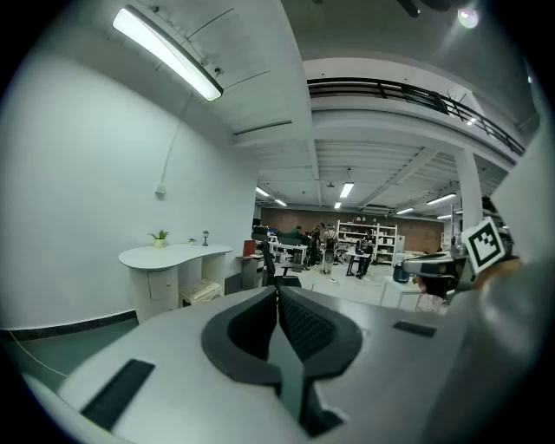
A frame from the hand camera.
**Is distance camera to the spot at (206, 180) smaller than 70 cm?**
nope

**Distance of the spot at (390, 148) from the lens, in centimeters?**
174.1

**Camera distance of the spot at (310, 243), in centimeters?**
501.7

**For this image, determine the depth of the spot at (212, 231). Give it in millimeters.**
1851

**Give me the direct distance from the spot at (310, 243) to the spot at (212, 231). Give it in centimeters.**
393.7

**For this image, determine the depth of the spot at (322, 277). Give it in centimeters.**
368.7

